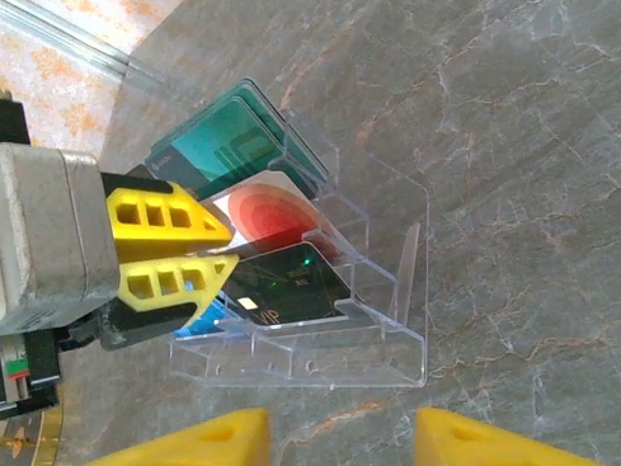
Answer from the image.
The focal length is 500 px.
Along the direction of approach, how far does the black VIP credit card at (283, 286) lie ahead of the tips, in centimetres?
14.2cm
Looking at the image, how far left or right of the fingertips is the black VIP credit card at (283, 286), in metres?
0.029m left
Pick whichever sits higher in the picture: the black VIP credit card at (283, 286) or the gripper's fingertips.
the black VIP credit card at (283, 286)
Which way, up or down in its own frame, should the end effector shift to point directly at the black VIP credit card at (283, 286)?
down
